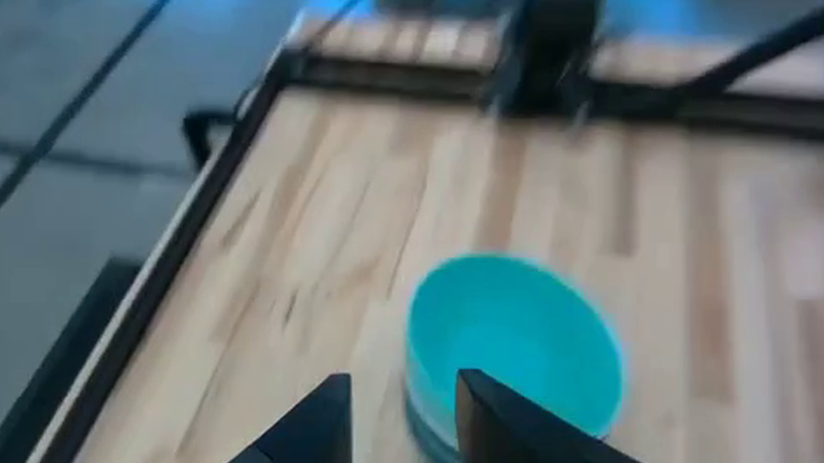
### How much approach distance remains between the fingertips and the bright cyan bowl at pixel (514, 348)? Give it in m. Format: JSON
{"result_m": 0.300}

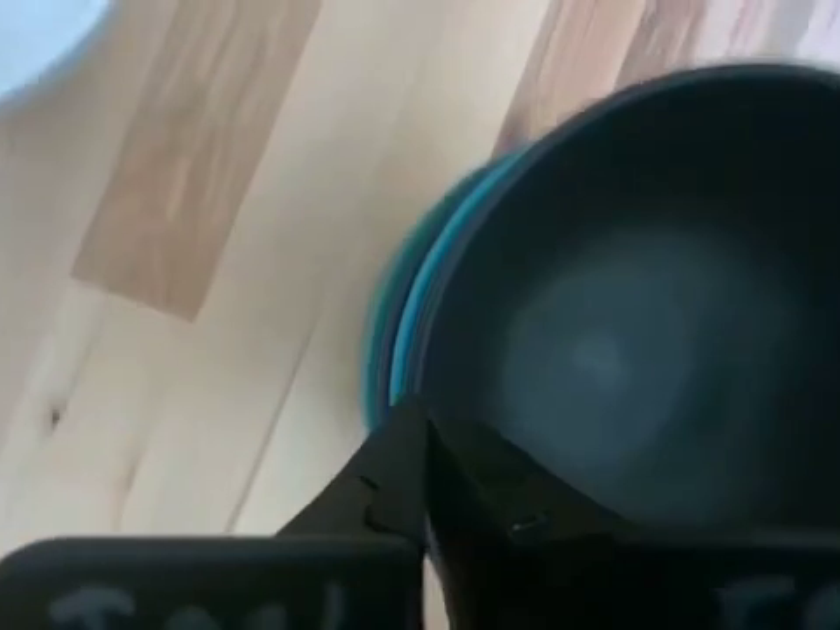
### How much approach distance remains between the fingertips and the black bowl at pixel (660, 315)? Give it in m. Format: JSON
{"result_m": 0.060}

